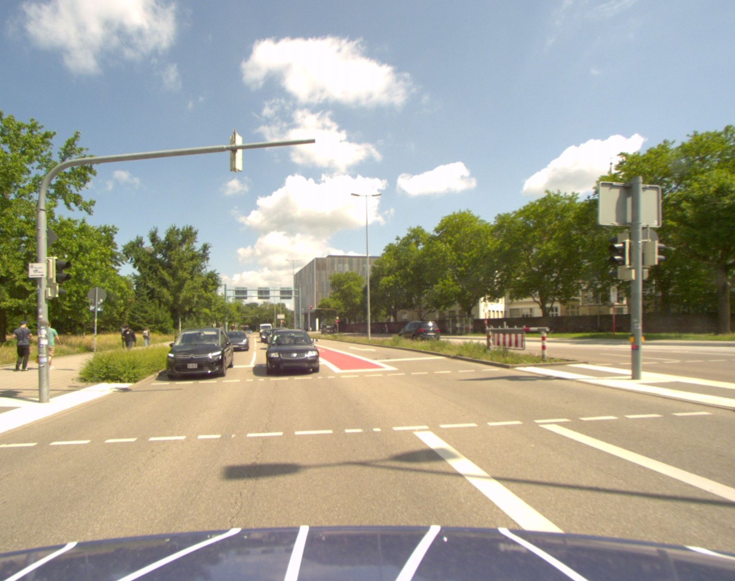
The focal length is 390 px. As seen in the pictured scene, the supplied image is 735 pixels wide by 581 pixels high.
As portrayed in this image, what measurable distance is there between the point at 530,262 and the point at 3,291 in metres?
55.8

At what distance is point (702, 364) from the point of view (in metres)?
13.9

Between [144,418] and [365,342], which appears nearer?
[144,418]

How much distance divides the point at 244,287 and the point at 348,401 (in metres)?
49.2

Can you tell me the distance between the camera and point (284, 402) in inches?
324

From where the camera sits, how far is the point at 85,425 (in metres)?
6.18

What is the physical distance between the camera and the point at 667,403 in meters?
7.92

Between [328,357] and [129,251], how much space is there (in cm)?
5116

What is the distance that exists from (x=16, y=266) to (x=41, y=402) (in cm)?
1541

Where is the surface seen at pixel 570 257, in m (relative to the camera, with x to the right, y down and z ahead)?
(21.47, -3.28, 47.17)

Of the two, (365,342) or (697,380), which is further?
(365,342)

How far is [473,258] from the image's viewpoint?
56.6m

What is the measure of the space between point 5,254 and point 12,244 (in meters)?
0.64

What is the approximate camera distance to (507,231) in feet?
174

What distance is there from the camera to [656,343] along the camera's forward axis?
77.6ft

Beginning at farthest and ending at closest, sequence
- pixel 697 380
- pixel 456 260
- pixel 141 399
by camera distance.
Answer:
pixel 456 260, pixel 697 380, pixel 141 399

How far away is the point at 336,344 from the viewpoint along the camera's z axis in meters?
32.1

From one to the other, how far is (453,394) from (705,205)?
26.2 m

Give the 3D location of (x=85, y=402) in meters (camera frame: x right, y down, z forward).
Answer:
(-6.67, 2.61, 7.98)

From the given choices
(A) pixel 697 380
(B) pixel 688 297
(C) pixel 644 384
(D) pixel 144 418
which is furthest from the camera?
(B) pixel 688 297

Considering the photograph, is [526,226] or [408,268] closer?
[526,226]

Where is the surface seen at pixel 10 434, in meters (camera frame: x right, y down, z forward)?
(-6.03, 2.39, 5.43)

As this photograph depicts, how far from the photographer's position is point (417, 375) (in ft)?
41.0
